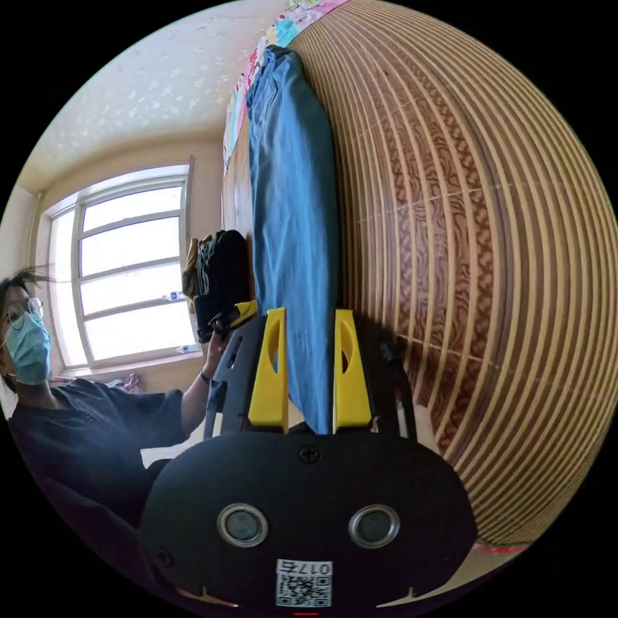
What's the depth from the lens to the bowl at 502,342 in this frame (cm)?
I can't tell, because I don't see any bowl.

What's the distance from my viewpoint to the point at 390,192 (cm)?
8.3 cm

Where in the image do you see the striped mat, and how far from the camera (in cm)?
463,244, 5.7 cm

